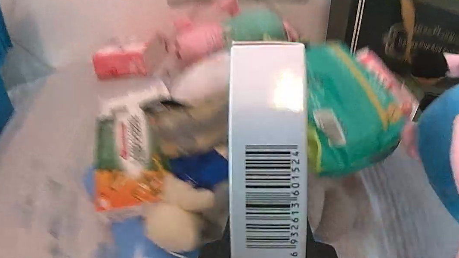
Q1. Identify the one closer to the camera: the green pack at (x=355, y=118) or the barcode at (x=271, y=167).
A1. the barcode

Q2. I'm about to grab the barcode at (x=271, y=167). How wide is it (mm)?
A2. 15 mm

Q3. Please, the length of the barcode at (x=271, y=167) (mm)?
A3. 31 mm

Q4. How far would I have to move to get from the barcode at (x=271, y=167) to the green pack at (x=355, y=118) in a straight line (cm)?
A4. 16 cm

